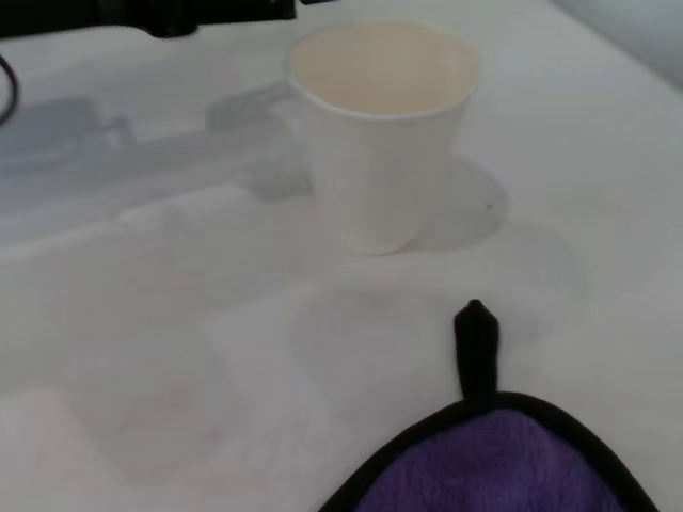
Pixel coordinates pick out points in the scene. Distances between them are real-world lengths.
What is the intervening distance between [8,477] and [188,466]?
7.0 centimetres

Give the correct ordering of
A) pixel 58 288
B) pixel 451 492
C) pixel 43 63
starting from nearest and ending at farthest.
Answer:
1. pixel 451 492
2. pixel 58 288
3. pixel 43 63

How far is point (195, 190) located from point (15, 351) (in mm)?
119

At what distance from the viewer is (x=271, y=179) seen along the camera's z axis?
0.355 meters

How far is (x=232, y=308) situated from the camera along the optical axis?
29.8 centimetres

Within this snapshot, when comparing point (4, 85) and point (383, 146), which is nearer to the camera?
point (383, 146)

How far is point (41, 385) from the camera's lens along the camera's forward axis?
0.275m

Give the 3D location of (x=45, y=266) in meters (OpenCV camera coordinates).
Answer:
(-0.147, 0.004, 0.317)

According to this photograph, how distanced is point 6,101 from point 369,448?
307mm

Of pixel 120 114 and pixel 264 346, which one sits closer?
pixel 264 346

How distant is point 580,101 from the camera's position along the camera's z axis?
1.322 ft

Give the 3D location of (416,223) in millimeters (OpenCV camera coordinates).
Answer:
(33, -16, 310)

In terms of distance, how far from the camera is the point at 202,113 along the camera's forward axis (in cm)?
39.4

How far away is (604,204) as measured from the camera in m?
0.343

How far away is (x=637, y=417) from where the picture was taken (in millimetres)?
261

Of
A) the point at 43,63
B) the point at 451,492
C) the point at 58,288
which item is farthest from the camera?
the point at 43,63

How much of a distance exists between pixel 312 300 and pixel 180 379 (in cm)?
6.8

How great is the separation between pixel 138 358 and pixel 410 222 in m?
0.136

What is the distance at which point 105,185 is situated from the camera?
1.159 feet

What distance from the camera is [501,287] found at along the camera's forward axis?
30.4 centimetres

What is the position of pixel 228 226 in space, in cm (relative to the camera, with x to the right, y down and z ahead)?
(-6.2, -1.6, 33.2)

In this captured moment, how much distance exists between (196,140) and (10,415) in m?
0.180
